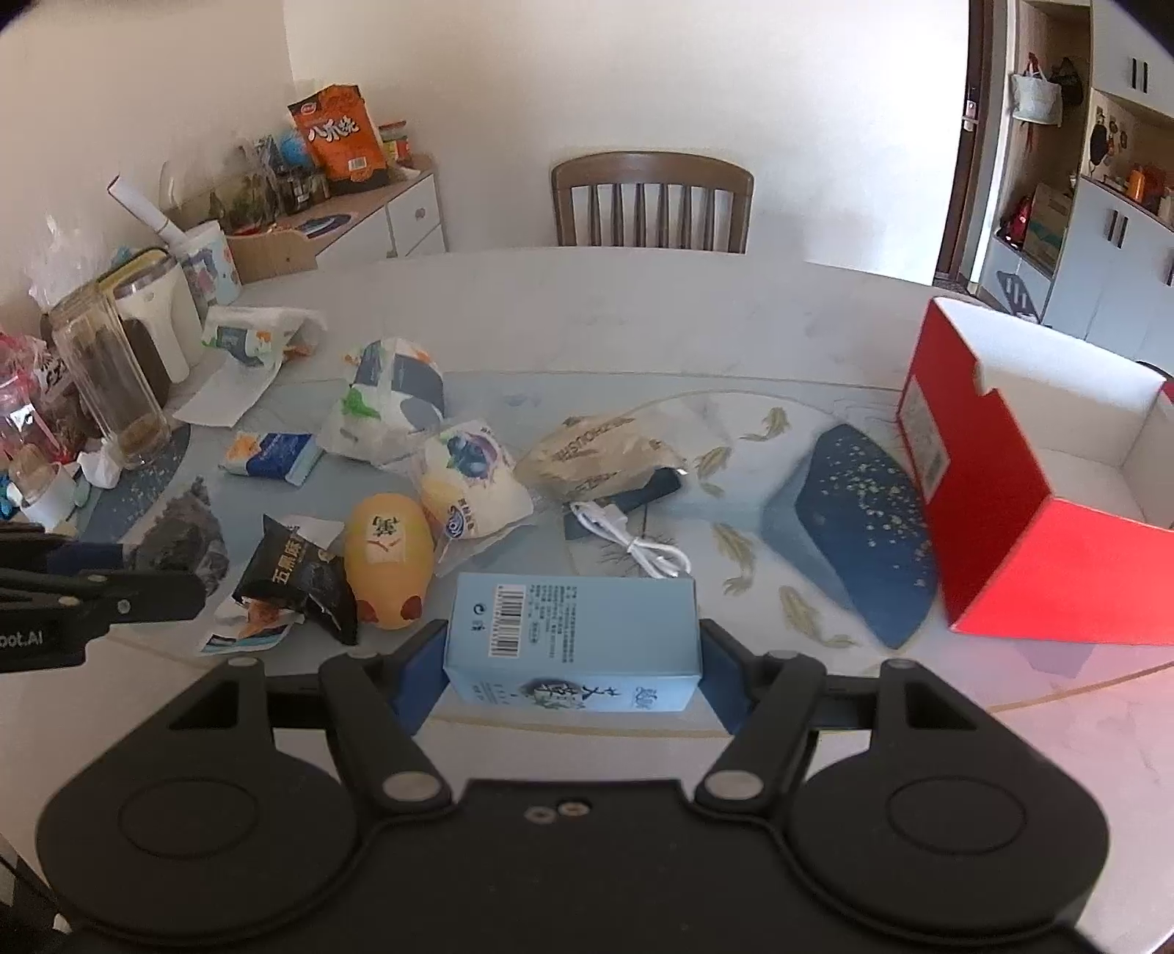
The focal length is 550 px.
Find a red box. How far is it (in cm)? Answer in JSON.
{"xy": [1004, 442], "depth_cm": 21.7}
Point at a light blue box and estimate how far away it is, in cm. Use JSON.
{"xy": [588, 643], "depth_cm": 13.1}
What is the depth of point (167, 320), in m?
0.448
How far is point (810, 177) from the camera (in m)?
1.053
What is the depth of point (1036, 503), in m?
0.183
